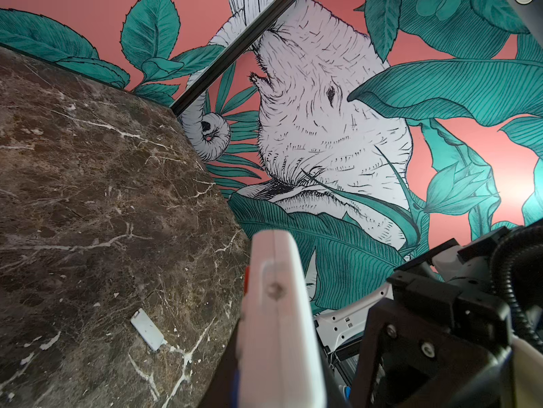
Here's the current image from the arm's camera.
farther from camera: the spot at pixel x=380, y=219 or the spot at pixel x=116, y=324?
the spot at pixel x=380, y=219

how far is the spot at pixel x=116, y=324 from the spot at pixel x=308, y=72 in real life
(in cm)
77.6 cm

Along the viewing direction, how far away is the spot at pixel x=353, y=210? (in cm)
75.8 cm

